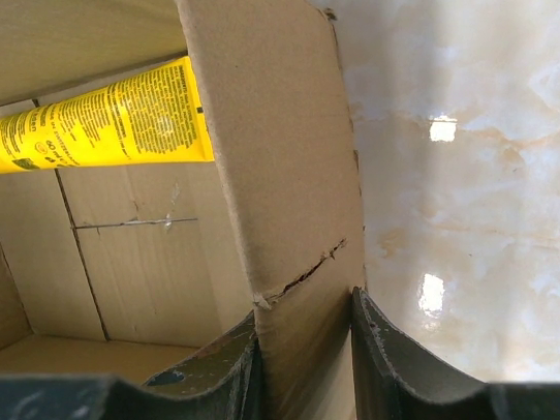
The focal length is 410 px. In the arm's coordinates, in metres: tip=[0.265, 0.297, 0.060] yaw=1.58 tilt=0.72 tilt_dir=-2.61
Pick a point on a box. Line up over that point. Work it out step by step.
Box: at (148, 260)
Spot straight below the gripper: (353, 267)
Gap right in the picture ≈ -0.125 m
Gap up in the picture ≈ -0.013 m
Picture right, in the arm's axes = (cos(yaw), sin(yaw)) = (cos(1.58), sin(1.58)) = (-0.009, 1.000)
Picture up, in the arm's axes = (-sin(yaw), cos(yaw)) = (-1.000, -0.009)
Move = gap right × picture right + gap up × picture up = -0.125 × (-0.009, 1.000) + (-0.013) × (-1.000, -0.009) = (0.014, -0.125) m
Goal = tip + move = (0.265, 0.297) + (0.014, -0.125) = (0.279, 0.172) m
Distance to move = √(0.014² + (-0.125)²) = 0.126 m
Lined up to begin with (within 0.02 m)? 0.126 ≥ 0.02, so no
